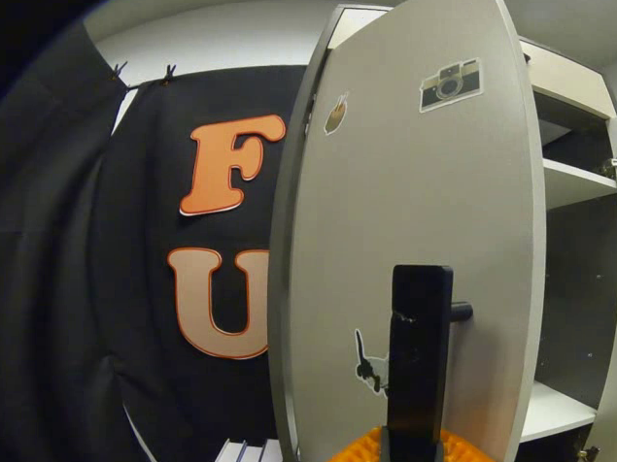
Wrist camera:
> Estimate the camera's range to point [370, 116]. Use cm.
In this image, the depth of point [370, 116] is roughly 15 centimetres.
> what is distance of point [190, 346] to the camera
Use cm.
From the look of it, point [190, 346] is 37 centimetres from the camera.
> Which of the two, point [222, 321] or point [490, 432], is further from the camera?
As for point [222, 321] and point [490, 432], the farther away is point [222, 321].
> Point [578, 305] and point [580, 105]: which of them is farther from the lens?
Of point [578, 305] and point [580, 105], the one with the larger depth is point [578, 305].
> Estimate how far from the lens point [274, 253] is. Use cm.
Looking through the camera, point [274, 253] is about 17 centimetres away.
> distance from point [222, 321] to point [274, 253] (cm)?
As the crow flies, point [222, 321] to point [274, 253] is 24 centimetres.
